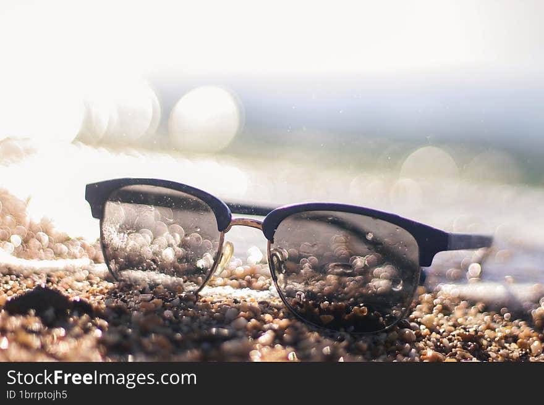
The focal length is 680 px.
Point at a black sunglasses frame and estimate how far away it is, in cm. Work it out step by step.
Location: (277, 215)
Opposite edges: (85, 197), (487, 246)
Span in the image = sqrt((487 - 85)^2 + (246 - 197)^2) = 405 px
Actual span ≈ 14.9 cm
Distance from the camera = focal length * actual span / span in the image = 680 * 14.9 / 405 = 25.0 cm
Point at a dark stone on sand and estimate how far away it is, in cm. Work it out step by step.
Location: (46, 304)
Opposite edges: (5, 302), (92, 307)
Span in the image = sqrt((92 - 5)^2 + (307 - 302)^2) = 87 px
Actual span ≈ 2.8 cm
Distance from the camera = focal length * actual span / span in the image = 680 * 2.8 / 87 = 21.9 cm
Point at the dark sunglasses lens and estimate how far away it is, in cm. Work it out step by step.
Location: (345, 269)
Opposite edges: (270, 248), (415, 289)
Span in the image = sqrt((415 - 270)^2 + (289 - 248)^2) = 151 px
Actual span ≈ 5.2 cm
Distance from the camera = focal length * actual span / span in the image = 680 * 5.2 / 151 = 23.4 cm
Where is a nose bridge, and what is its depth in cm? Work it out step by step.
Location: (245, 223)
Opposite edges: (229, 223), (262, 223)
Span in the image = 262 - 229 = 33 px
Actual span ≈ 1.3 cm
Distance from the camera = focal length * actual span / span in the image = 680 * 1.3 / 33 = 26.8 cm
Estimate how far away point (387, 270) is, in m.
0.232
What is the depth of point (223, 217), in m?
0.262
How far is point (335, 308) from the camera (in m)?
0.232
